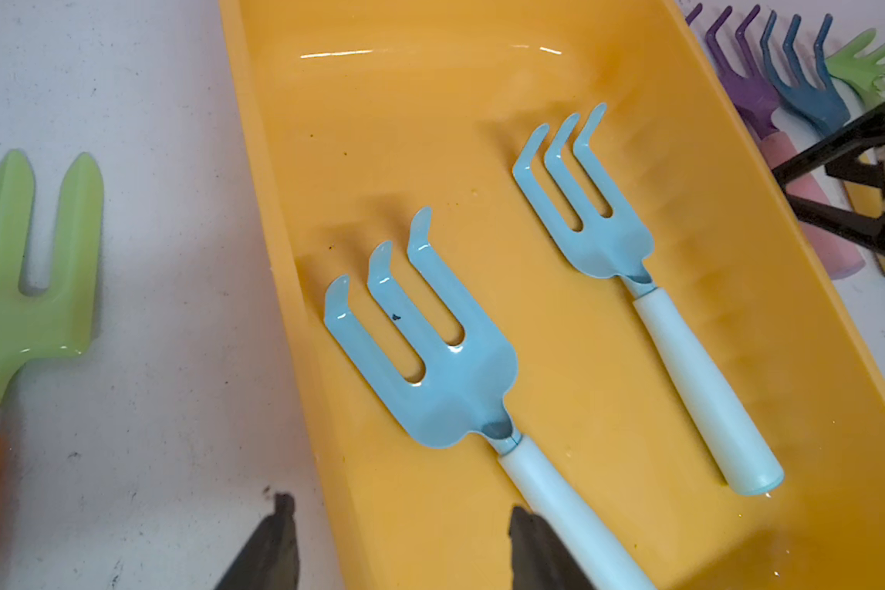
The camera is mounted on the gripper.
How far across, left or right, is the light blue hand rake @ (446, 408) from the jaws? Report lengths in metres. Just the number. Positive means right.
0.022

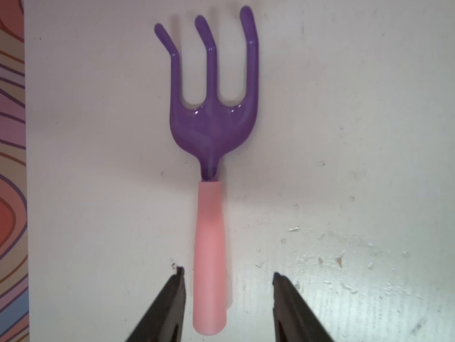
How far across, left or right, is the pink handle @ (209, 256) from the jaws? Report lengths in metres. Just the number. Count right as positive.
-0.012

